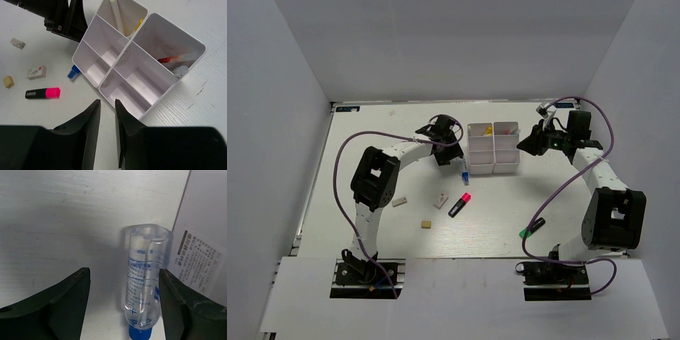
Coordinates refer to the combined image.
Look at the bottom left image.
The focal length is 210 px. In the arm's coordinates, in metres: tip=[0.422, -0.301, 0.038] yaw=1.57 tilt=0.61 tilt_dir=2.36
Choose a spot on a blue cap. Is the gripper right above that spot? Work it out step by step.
Blue cap: pixel (140, 333)
Spot straight below the gripper: (112, 259)
Offset right in the picture ~ 0.015 m
Offset up in the picture ~ -0.070 m
Picture right, in the arm's axes = (cos(yaw), sin(yaw)) = (cos(1.57), sin(1.57)) = (0.001, 1.000)
Picture up, in the arm's axes = (-sin(yaw), cos(yaw)) = (-1.000, 0.001)
Move = offset right * picture right + offset up * picture up = 0.015 * (0.001, 1.000) + (-0.070) * (-1.000, 0.001) = (0.070, 0.015) m
New position = tip + move = (0.422, -0.301) + (0.070, 0.015) = (0.492, -0.286) m
Length of the move = sqrt(0.070**2 + 0.015**2) = 0.072 m
Lined up (within 0.02 m)? 0.072 >= 0.02, so no
